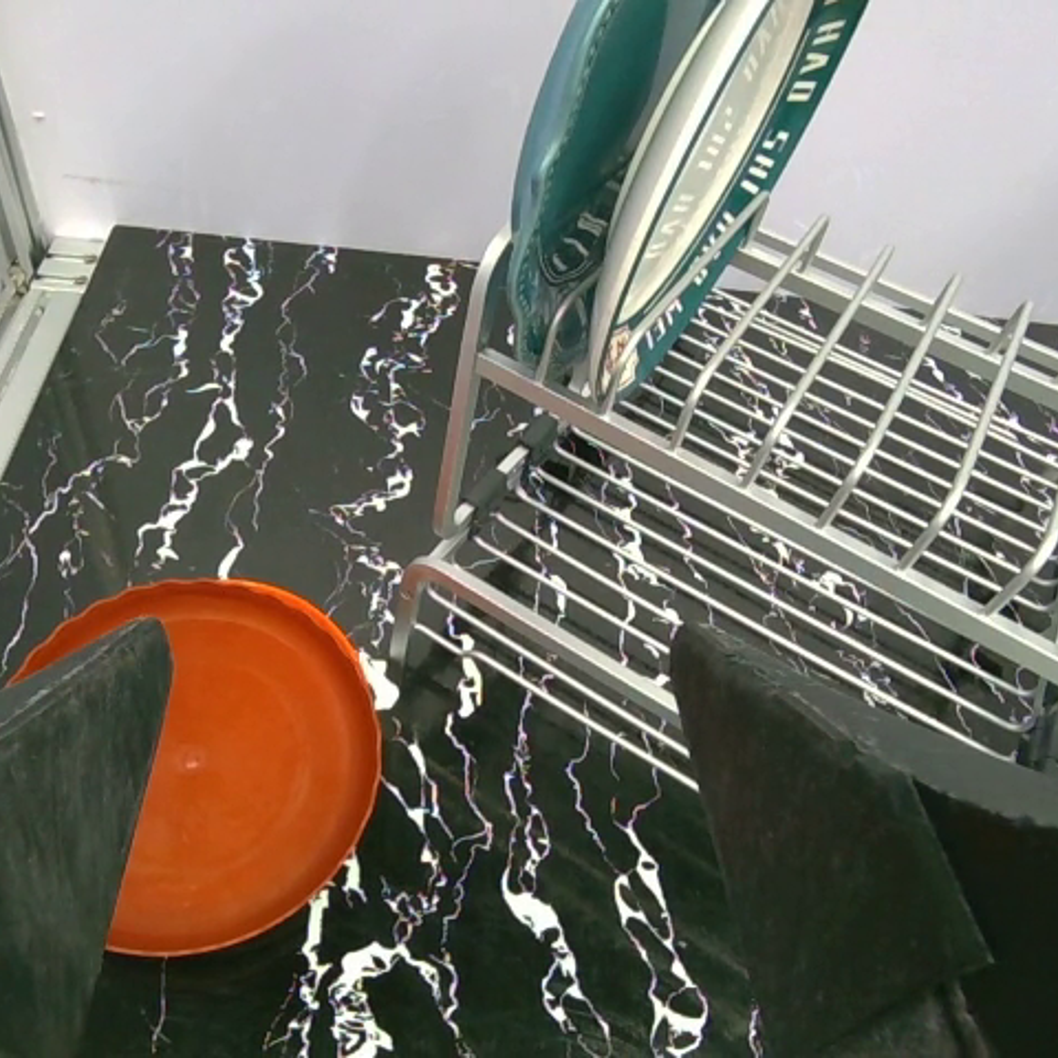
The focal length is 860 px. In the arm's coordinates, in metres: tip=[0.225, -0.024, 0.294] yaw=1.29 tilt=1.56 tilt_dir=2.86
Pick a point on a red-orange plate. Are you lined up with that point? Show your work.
Red-orange plate: pixel (265, 776)
Spot straight below the gripper: (360, 1007)
Gap right in the image ≈ -0.053 m
Gap up in the image ≈ 0.096 m
Image right, in the arm's axes = (cos(yaw), sin(yaw)) = (cos(1.29), sin(1.29)) = (0.277, 0.961)
Image up, in the arm's axes = (-sin(yaw), cos(yaw)) = (-0.961, 0.277)
Move = gap right × image right + gap up × image up = -0.053 × (0.277, 0.961) + 0.096 × (-0.961, 0.277) = (-0.107, -0.024) m
Target = tip + move = (0.225, -0.024) + (-0.107, -0.024) = (0.118, -0.048) m
Distance to move = √((-0.107)² + (-0.024)²) = 0.110 m
Lined up (within 0.02 m)? 0.110 ≥ 0.02, so no
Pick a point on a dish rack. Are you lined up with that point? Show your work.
Dish rack: pixel (799, 523)
Spot straight below the gripper: (360, 1007)
Gap right in the image ≈ 0.137 m
Gap up in the image ≈ 0.114 m
Image right, in the arm's axes = (cos(yaw), sin(yaw)) = (cos(1.29), sin(1.29)) = (0.277, 0.961)
Image up, in the arm's axes = (-sin(yaw), cos(yaw)) = (-0.961, 0.277)
Move = gap right × image right + gap up × image up = 0.137 × (0.277, 0.961) + 0.114 × (-0.961, 0.277) = (-0.072, 0.163) m
Target = tip + move = (0.225, -0.024) + (-0.072, 0.163) = (0.153, 0.139) m
Distance to move = √((-0.072)² + 0.163²) = 0.178 m
Lined up (within 0.02 m)? 0.178 ≥ 0.02, so no
